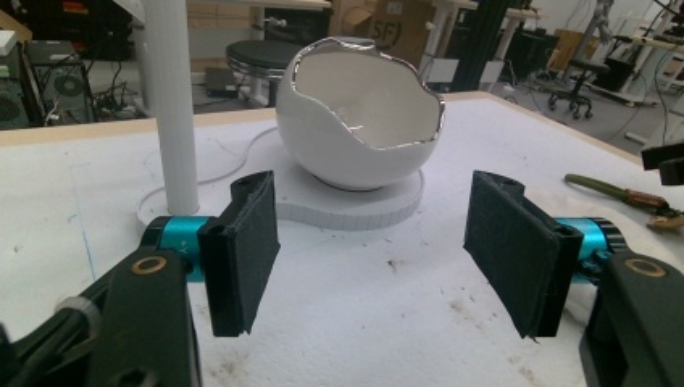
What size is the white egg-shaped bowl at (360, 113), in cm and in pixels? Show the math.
True size ≈ 12.4 cm
Opposite edges: (286, 72), (425, 160)
Size in the image = √((425 - 286)² + (160 - 72)²) = 165 px
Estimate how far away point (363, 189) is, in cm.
28.5
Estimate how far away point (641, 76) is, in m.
3.50
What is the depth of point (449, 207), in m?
0.33
